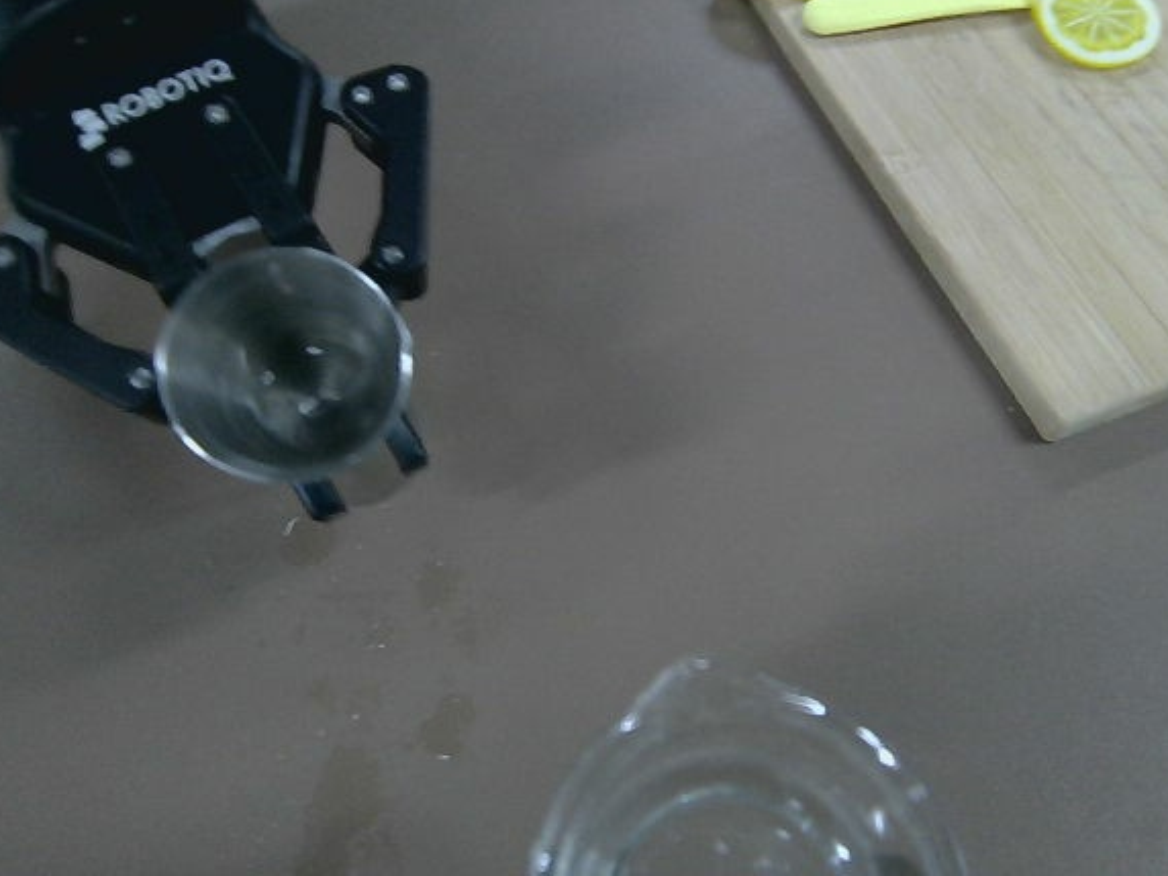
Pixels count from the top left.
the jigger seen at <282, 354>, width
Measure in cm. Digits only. 5.0
